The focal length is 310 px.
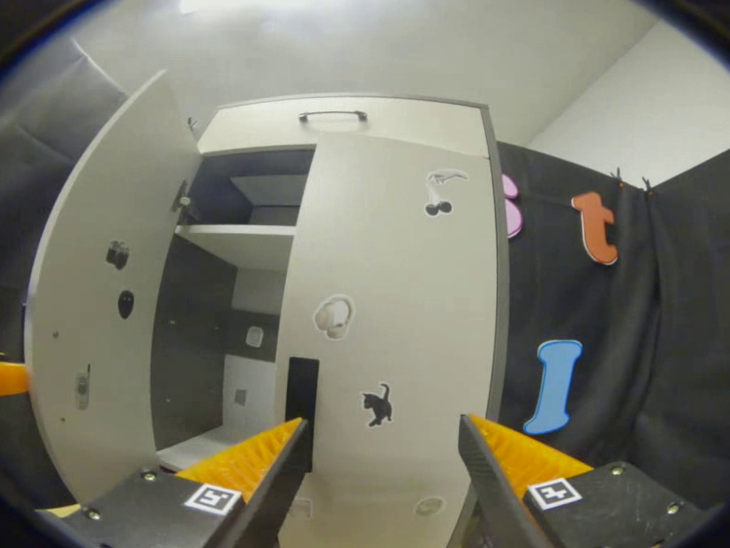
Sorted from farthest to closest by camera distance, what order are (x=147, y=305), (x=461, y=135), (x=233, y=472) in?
(x=461, y=135)
(x=147, y=305)
(x=233, y=472)

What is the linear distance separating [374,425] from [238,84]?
227.9 cm

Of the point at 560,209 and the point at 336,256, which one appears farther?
the point at 560,209

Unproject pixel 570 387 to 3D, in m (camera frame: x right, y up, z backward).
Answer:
(0.561, -0.342, -0.624)

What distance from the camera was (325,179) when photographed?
380 mm

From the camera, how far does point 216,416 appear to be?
1.840 ft

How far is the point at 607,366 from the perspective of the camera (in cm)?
62.2

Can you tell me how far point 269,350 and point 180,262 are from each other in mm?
308

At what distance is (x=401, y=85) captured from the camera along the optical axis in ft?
5.220

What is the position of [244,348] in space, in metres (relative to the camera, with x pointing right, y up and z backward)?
(-0.280, -0.189, -0.632)

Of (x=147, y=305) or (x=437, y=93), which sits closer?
(x=147, y=305)

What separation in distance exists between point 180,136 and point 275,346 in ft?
1.707

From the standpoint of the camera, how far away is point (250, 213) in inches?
27.36

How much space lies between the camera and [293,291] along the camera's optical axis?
0.341m

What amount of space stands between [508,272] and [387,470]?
32.4cm

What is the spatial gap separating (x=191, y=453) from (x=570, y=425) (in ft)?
3.057

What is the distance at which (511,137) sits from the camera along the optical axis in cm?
192.8

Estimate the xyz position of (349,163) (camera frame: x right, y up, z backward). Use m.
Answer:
(-0.023, 0.173, -0.386)

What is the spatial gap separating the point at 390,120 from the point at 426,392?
46.9 cm

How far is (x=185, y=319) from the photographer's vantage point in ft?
1.533

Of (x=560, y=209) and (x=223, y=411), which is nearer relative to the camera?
(x=223, y=411)

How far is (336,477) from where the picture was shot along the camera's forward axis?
0.283m

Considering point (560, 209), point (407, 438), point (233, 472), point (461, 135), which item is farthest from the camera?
point (560, 209)
